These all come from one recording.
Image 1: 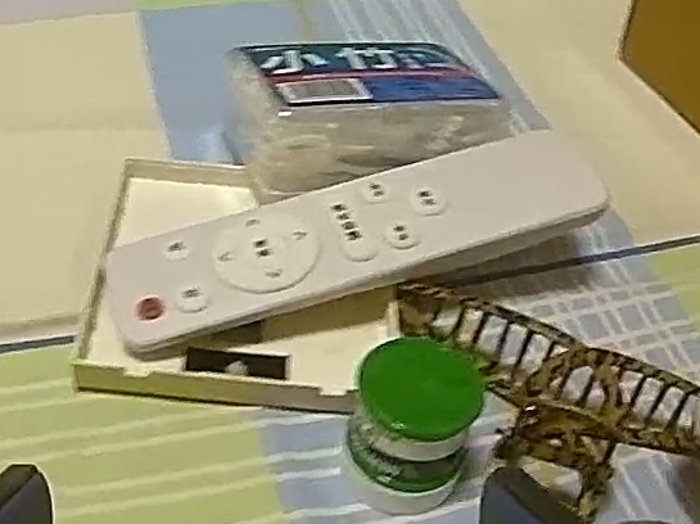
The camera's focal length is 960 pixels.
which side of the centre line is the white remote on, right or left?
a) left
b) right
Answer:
b
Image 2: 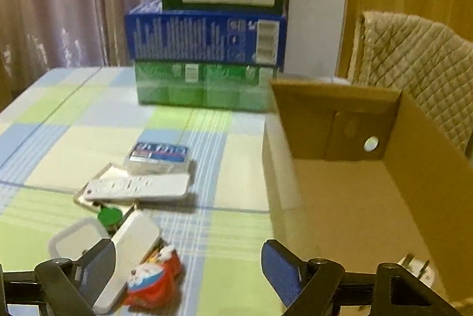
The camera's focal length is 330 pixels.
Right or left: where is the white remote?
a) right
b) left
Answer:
b
